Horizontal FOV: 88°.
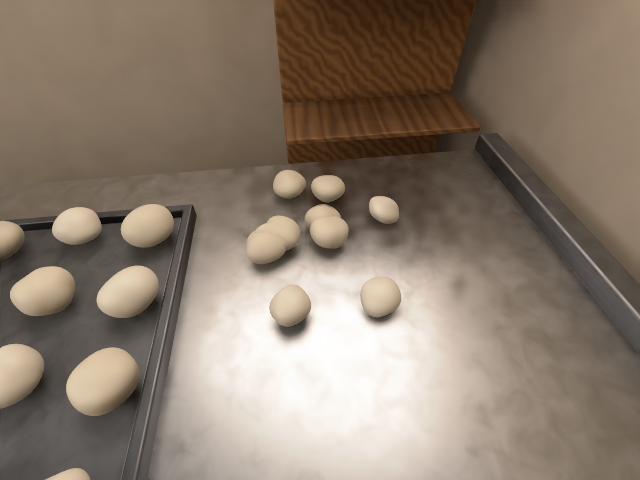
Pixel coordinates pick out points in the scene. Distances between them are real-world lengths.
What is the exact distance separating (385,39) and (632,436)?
1.274 metres

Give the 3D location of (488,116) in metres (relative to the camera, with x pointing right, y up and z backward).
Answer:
(0.664, 0.487, -1.319)

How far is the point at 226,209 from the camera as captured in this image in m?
0.972

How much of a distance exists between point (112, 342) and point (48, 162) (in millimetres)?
1416

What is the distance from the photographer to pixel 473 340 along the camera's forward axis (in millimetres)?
692

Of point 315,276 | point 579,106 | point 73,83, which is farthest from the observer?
point 73,83

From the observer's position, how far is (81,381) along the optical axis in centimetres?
53.3

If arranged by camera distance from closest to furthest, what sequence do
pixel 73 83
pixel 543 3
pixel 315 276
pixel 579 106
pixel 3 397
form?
pixel 3 397 < pixel 315 276 < pixel 579 106 < pixel 543 3 < pixel 73 83

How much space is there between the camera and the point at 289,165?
111.9cm

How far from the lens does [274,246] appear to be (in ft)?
2.613

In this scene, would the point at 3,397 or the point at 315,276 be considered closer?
the point at 3,397

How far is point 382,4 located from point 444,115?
43.5cm

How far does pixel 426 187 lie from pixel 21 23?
1.546 metres

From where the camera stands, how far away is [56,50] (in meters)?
1.280

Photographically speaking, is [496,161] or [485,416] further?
[496,161]

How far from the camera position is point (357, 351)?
0.678 meters

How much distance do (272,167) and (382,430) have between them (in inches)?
32.48

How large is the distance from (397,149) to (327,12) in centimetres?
64.7

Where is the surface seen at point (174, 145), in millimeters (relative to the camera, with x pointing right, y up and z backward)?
(-706, 458, -1622)

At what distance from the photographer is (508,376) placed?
641 mm

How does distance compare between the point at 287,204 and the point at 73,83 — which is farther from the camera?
the point at 73,83

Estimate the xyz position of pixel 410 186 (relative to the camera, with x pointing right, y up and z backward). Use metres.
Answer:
(0.281, 0.166, -1.038)

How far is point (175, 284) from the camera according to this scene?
0.740m
